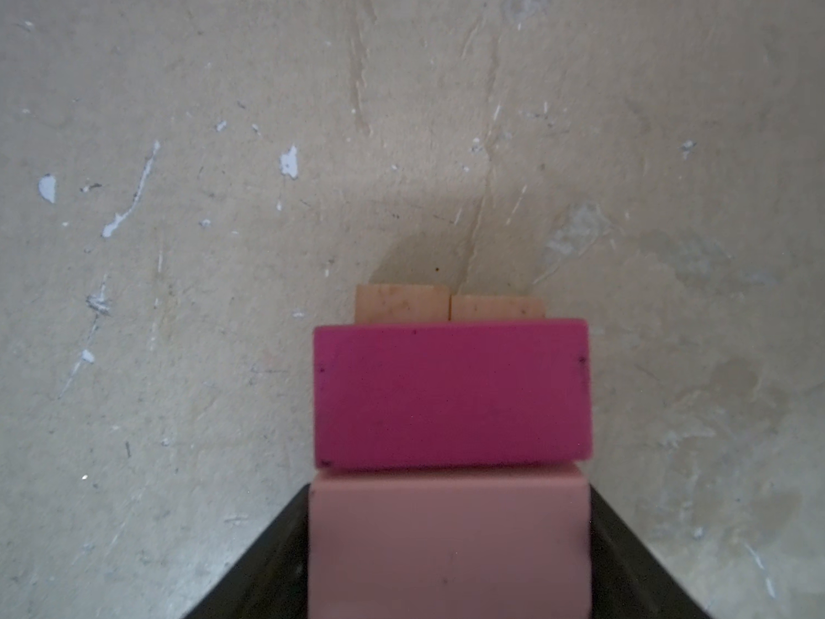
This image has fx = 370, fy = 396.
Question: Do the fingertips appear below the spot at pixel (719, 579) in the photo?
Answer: No

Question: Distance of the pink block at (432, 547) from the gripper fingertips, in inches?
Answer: About 0.7 inches

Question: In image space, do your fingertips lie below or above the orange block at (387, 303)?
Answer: Below

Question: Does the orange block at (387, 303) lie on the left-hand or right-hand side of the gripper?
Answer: Left

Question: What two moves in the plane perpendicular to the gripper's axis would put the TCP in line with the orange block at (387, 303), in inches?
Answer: 0.5 inches to the left, 1.7 inches up

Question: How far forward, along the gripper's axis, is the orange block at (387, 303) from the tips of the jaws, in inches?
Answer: About 0.9 inches

